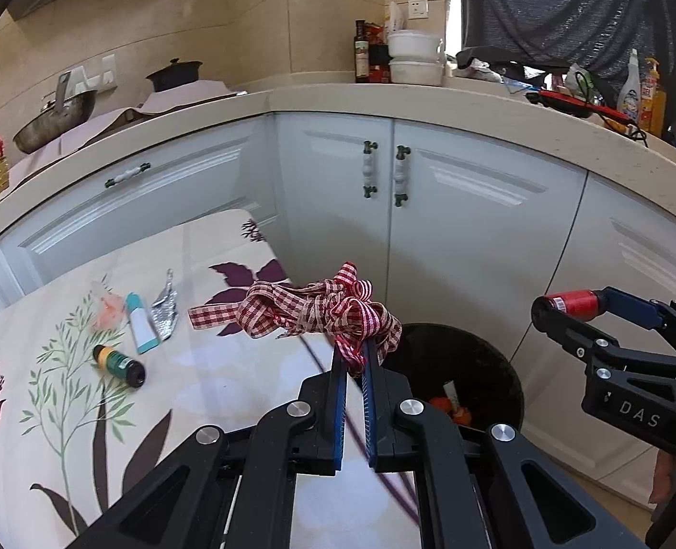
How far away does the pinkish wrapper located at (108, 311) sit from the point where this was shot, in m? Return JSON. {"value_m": 0.260}
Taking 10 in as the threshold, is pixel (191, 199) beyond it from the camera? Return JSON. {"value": true}
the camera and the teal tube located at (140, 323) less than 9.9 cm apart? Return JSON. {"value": false}
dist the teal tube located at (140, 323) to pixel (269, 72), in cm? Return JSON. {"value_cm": 91.5}
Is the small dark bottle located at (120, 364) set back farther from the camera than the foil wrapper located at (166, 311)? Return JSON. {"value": false}
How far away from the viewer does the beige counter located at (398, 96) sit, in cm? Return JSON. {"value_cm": 40.7}
